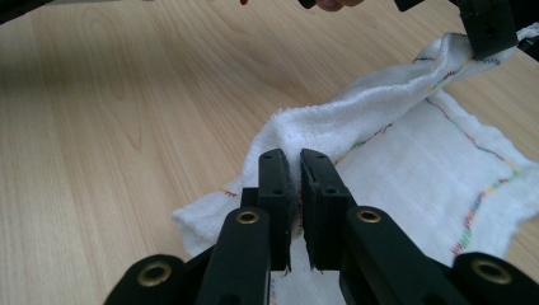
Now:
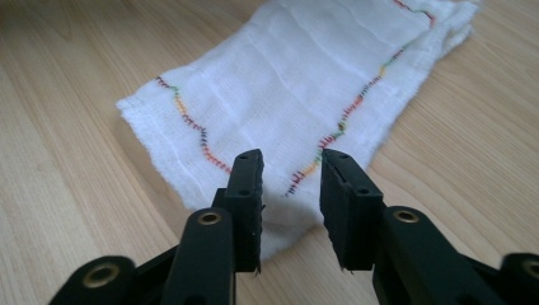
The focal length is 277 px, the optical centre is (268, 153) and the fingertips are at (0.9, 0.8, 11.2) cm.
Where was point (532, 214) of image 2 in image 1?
out of view
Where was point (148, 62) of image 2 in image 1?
[211, 180]
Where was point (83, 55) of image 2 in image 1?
[150, 170]
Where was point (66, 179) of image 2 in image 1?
out of view
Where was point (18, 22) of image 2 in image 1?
[91, 121]
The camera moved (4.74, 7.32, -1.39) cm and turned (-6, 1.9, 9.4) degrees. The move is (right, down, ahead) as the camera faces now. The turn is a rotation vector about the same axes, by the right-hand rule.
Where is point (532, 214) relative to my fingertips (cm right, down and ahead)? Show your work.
In image 1: out of view, so can't triangulate
Estimated depth ≈ 16.6 cm
Right of the camera = (x - centre x) × depth / focal length = (532 - 268) × 16.6 / 277 = 15.8 cm
Down from the camera = (y - centre y) × depth / focal length = (214 - 153) × 16.6 / 277 = 3.7 cm
Offset = (right, down, depth) - fingertips = (15.8, 3.7, 16.6) - (0.9, 0.8, 11.2) = (14.9, 2.9, 5.4) cm
Between the fingers? no
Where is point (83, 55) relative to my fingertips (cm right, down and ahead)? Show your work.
In image 1: (150, 170)
Lens distortion: small
Corrected for the turn = (150, 170) rotated by (6, -1.9, -9.4) degrees = (142, 161)
Shift in y = 161 - 55 = 106 px
Pixels from centre = 161 - 153 = 8 px
Depth = (focal length × move down - pixels from centre × move ahead) / shift = (277 × 7.32 - 8 × (-1.39)) / 106 = (2027.64 - (-11.12)) / 106 = 2038.76 / 106 = 19.2 cm
Right of the camera ≈ -13.0 cm
Down from the camera ≈ -6.9 cm
Offset = (right, down, depth) - fingertips = (-13.0, -6.9, 19.2) - (0.9, 0.8, 11.2) = (-13.9, -7.7, 8.0) cm
Between the fingers? no
